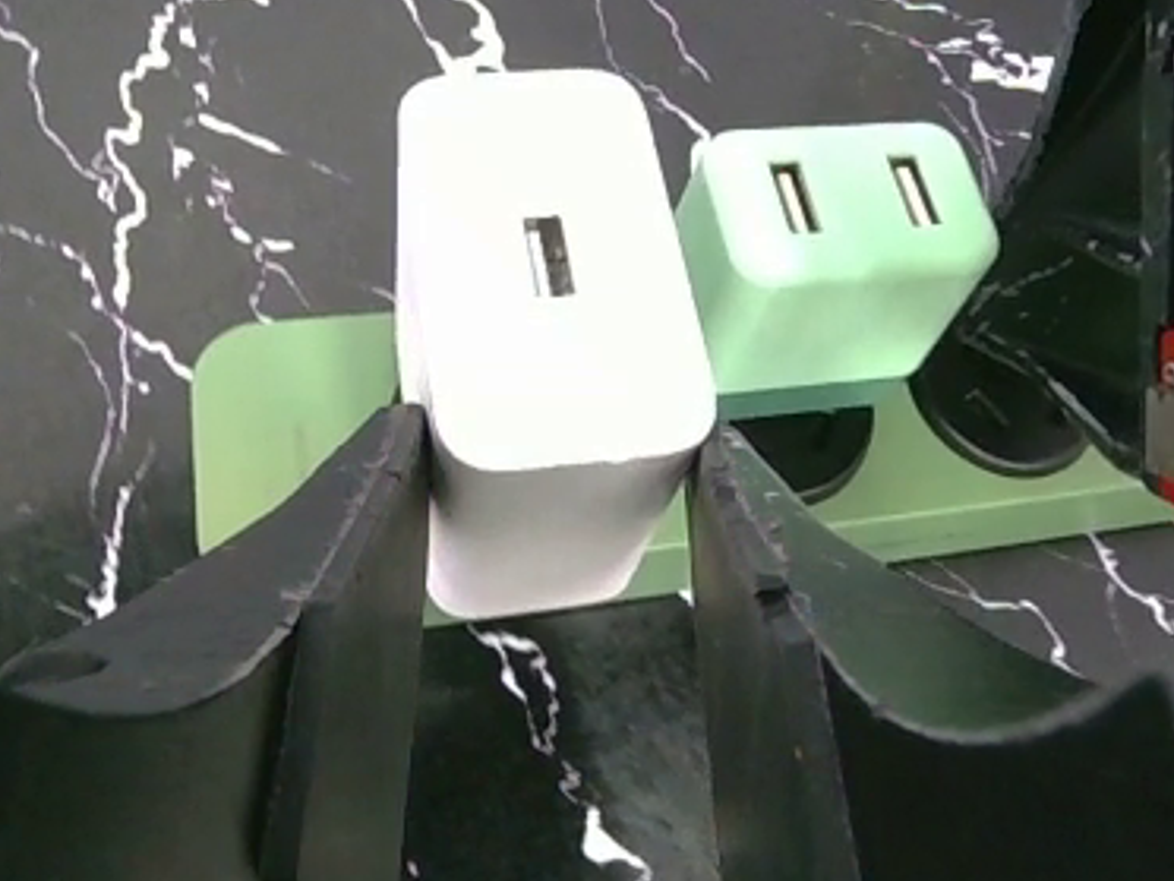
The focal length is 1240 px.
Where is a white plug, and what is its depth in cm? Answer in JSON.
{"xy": [553, 358], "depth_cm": 13.3}
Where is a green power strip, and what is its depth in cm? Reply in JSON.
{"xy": [279, 389], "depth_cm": 19.1}
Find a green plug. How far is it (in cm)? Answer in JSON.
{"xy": [841, 244], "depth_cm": 16.4}
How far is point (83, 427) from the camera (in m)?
0.214
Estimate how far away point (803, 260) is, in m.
0.162
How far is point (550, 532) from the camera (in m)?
0.146
